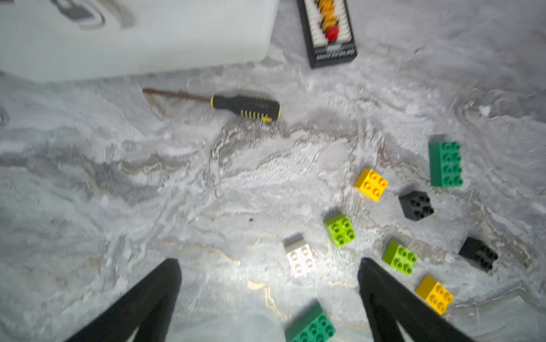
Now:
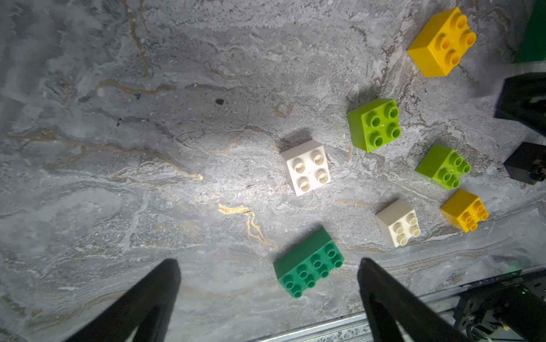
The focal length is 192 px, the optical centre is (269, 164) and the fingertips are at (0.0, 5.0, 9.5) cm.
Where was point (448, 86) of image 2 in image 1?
[387, 203]
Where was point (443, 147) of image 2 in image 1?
[396, 242]
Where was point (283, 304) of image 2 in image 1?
out of view
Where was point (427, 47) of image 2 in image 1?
[360, 187]
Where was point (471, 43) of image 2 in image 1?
[385, 184]
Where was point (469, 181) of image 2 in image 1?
[432, 268]
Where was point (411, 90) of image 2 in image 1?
[362, 207]
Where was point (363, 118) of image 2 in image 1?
[330, 227]
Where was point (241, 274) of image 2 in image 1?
[261, 339]
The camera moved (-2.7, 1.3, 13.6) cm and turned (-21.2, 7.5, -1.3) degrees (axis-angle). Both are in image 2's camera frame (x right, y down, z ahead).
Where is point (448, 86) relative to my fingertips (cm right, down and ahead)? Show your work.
Match in image 1: (387, 203)
Lens distortion: small
Corrected for the turn = (387, 203) rotated by (21.2, -7.5, 1.3) degrees = (354, 133)
Parallax in x = 354 − 448 = -94 px
Pixels from centre = 354 − 269 = 85 px
Depth = (focal length × move right − pixels from centre × move ahead) / parallax = (192 × (-2.7) − 85 × 13.6) / (-94) = (-518.4 − 1156) / (-94) = -1674.4 / (-94) = 17.8 cm
Right of the camera ≈ 16.6 cm
Down from the camera ≈ -6.8 cm
Offset = (right, down, depth) − fingertips = (16.6, -6.8, 17.8) − (0.0, 5.0, 9.5) = (16.6, -11.8, 8.3) cm
Between the fingers? no
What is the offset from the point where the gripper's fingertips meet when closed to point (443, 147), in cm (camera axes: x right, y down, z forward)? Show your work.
Match in image 1: (396, 242)
Lens distortion: small
Corrected for the turn = (396, 242) rotated by (21.2, -7.5, 1.3) degrees = (354, 167)
Parallax in x = 354 − 443 = -89 px
Pixels from centre = 354 − 269 = 85 px
Depth = (focal length × move right − pixels from centre × move ahead) / parallax = (192 × (-2.7) − 85 × 13.6) / (-89) = (-518.4 − 1156) / (-89) = -1674.4 / (-89) = 18.8 cm
Right of the camera = (x − centre x) × depth / focal length = (443 − 269) × 18.8 / 192 = 17.0 cm
Down from the camera = (y − centre y) × depth / focal length = (147 − 164) × 18.8 / 192 = -1.7 cm
Offset = (right, down, depth) − fingertips = (17.0, -1.7, 18.8) − (0.0, 5.0, 9.5) = (17.0, -6.7, 9.3) cm
Between the fingers? no
